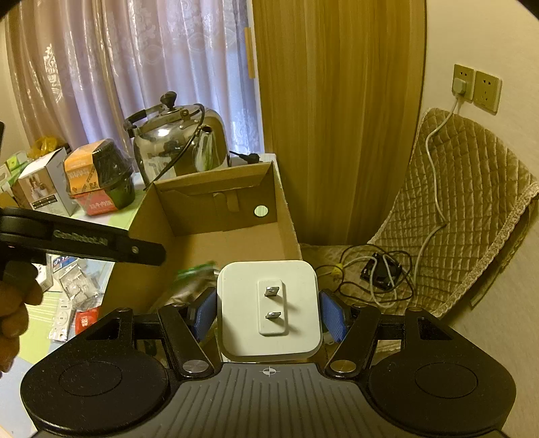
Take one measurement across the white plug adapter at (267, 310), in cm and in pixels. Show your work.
Actual size ≈ 5.0 cm
Edge pixels: (218, 313), (319, 308)
Size in the image = √((319 - 218)² + (313 - 308)²) = 101 px
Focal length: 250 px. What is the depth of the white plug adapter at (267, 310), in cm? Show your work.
Distance from the camera = focal length · actual size / size in the image = 250 · 5.0 / 101 = 12.4 cm
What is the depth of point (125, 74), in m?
1.115
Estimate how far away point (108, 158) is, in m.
0.479
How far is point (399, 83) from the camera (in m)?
0.575
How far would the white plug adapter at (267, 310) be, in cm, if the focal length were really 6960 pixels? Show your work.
Distance from the camera = focal length · actual size / size in the image = 6960 · 5.0 / 101 = 344.6 cm
